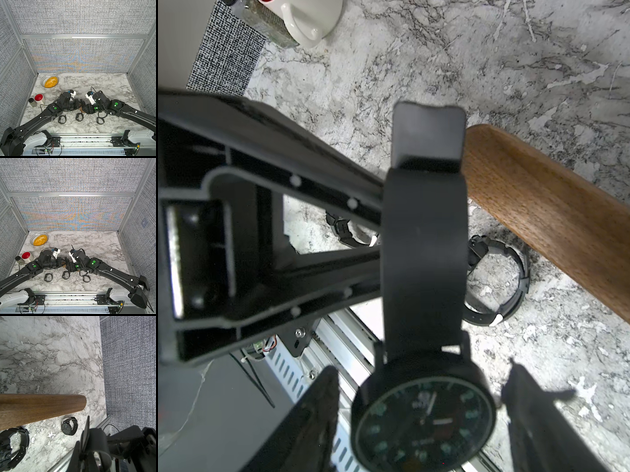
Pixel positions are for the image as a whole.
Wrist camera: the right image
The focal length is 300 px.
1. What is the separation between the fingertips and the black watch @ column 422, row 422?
1.5 centimetres
